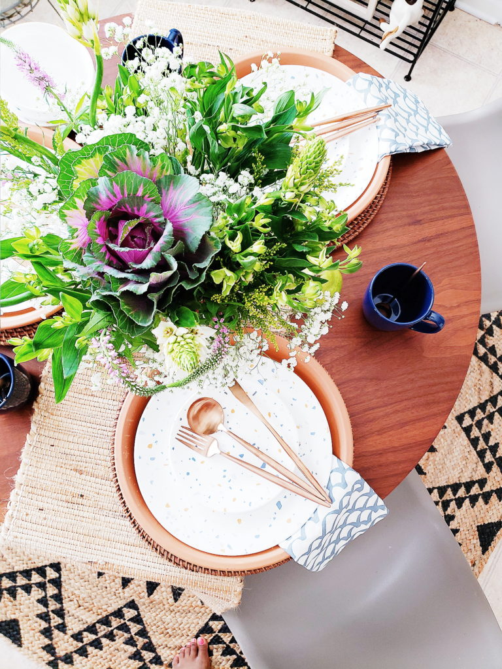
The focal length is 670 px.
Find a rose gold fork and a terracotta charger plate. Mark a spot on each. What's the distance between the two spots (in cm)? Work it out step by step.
Rose gold fork: at (215, 449), depth ≈ 87.7 cm
Terracotta charger plate: at (161, 532), depth ≈ 83.4 cm
Gap across the image ≈ 11.6 cm
Depth gap = 87.7 − 83.4 = 4.3 cm
Distance = √(gap across the image² + depth gap²) = √(11.6² + 4.3²) = 12.4 cm
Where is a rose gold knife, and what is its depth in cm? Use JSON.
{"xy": [278, 437], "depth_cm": 85.2}
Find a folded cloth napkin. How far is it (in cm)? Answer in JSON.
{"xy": [335, 520], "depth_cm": 87.2}
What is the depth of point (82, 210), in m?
0.625
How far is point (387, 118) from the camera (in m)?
0.972
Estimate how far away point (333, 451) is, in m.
0.883
